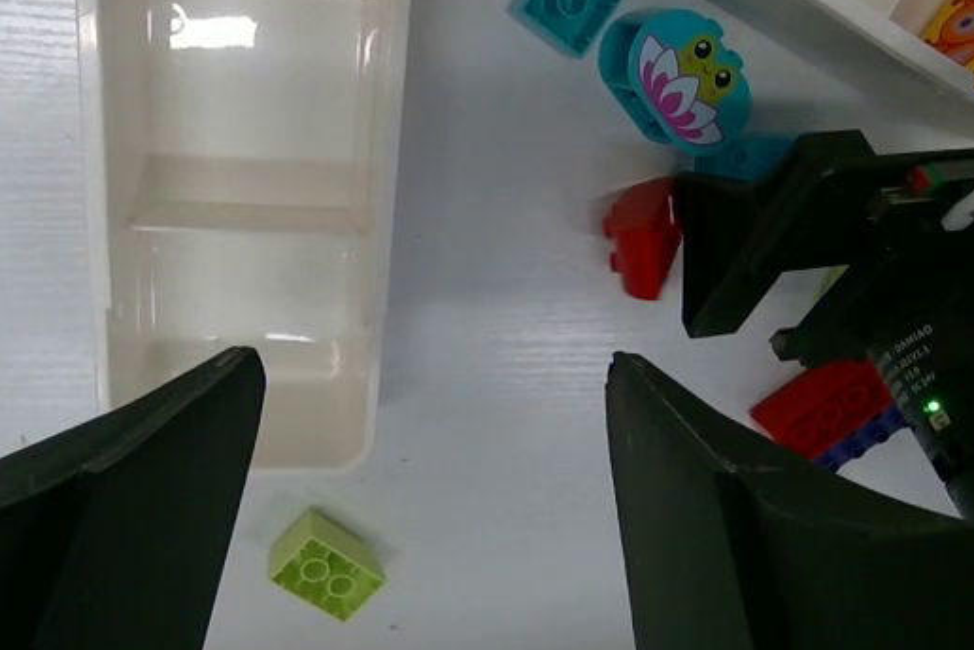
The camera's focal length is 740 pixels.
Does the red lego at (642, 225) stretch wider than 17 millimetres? Yes
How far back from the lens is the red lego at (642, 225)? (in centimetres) 31.3 centimetres
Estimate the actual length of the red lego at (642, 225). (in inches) 2.0 inches
